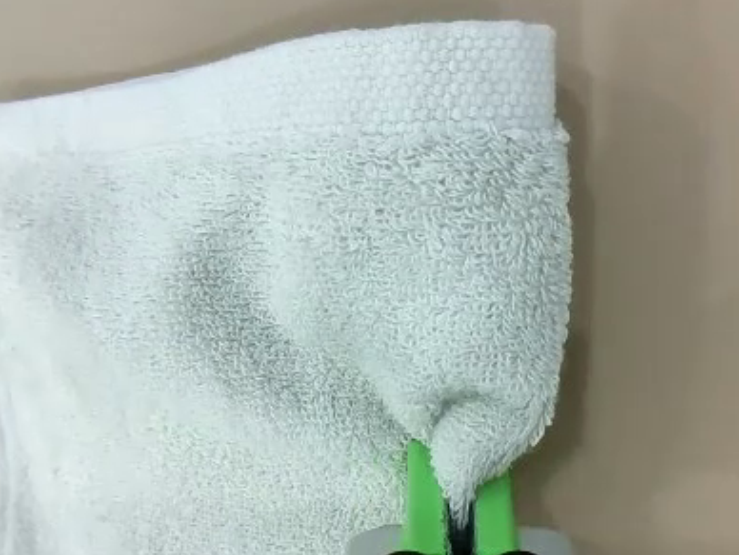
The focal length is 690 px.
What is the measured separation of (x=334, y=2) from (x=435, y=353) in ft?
0.272

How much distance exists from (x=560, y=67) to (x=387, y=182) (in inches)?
1.79

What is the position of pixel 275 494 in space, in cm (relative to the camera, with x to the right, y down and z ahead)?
(-2.3, 5.1, 15.7)

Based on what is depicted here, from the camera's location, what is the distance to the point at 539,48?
117 mm

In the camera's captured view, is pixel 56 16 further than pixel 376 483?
Yes

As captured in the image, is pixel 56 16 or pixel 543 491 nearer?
pixel 543 491

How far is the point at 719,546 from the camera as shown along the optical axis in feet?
0.472

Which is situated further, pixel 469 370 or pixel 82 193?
pixel 82 193

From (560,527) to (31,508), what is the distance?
0.155 metres

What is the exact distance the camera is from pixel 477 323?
0.411 ft

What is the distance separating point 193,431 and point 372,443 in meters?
0.046

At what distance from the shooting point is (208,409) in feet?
0.509

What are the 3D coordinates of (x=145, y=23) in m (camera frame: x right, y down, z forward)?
(-0.060, -0.067, 0.170)

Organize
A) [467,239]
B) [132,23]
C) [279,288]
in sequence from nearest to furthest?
[467,239], [279,288], [132,23]

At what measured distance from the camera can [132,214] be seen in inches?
6.13

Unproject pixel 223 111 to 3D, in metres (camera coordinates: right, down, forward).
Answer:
(-0.031, -0.035, 0.143)

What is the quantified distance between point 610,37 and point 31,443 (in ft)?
0.612

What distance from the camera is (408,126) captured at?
0.125m

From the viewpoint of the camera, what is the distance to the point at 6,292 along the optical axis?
16.8 centimetres

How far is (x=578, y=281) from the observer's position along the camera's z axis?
0.473 ft

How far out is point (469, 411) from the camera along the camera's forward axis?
128 mm

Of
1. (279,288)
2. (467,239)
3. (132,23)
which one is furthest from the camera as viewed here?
(132,23)

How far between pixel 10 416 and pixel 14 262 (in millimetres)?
51
